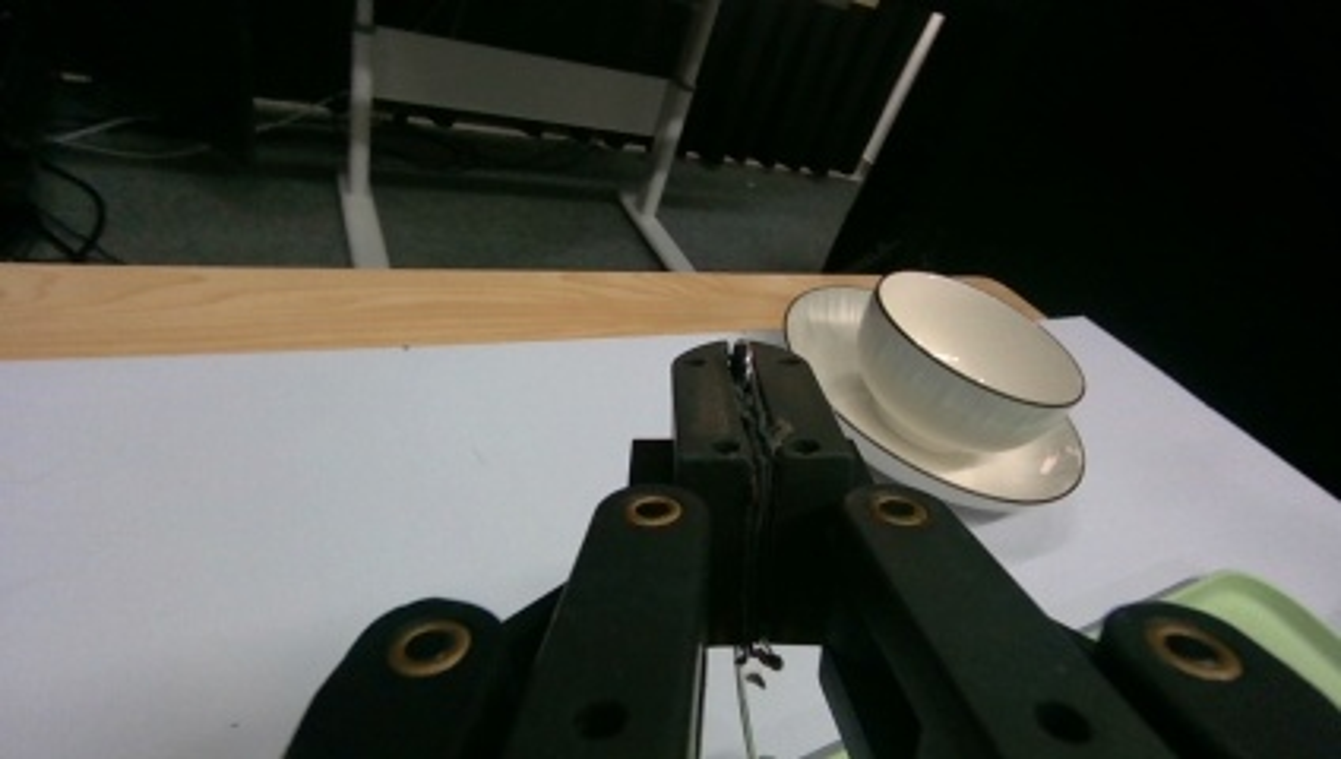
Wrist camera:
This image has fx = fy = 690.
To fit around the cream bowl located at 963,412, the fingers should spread 10.4 cm.
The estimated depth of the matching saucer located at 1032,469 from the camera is 36.4 cm.
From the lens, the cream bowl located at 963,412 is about 32.3 cm away.
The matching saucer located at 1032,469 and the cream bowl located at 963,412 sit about 7.6 cm from each other.
